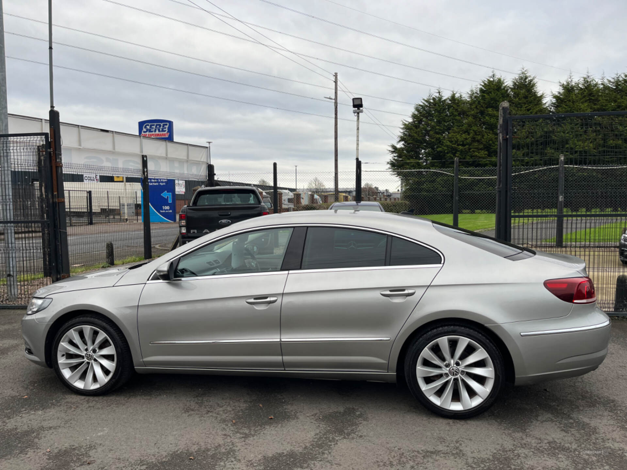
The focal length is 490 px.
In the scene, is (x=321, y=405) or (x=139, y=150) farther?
(x=139, y=150)

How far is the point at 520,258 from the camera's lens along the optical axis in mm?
3811

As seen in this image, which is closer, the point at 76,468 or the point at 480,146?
the point at 76,468

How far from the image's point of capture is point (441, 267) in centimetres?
369

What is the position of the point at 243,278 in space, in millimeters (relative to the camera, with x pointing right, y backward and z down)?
(-557, -3936, 348)

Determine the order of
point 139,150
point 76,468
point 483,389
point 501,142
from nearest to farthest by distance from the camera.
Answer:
point 76,468, point 483,389, point 501,142, point 139,150

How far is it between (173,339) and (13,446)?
1256 mm

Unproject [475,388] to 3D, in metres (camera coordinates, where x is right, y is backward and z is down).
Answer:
(1.18, -3.58, 1.11)

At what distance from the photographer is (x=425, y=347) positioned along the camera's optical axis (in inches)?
142

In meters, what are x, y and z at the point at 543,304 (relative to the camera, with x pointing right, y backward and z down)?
(1.64, -3.51, 0.49)

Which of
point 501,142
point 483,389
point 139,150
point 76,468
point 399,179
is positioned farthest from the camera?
point 139,150

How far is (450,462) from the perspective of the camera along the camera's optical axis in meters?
3.05

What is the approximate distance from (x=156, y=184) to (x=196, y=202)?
11.2ft

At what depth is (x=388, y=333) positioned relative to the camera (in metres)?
3.65

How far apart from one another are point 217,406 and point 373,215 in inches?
79.3

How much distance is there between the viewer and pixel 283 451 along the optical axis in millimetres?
3207

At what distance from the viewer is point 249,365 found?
3.92 metres

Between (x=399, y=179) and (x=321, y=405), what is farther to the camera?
(x=399, y=179)

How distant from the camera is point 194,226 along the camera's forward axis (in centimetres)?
1016

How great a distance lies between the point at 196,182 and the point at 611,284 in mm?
19512

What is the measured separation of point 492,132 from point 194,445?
38.8 m

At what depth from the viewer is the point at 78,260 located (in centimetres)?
1149

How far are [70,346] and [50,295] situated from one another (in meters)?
0.50
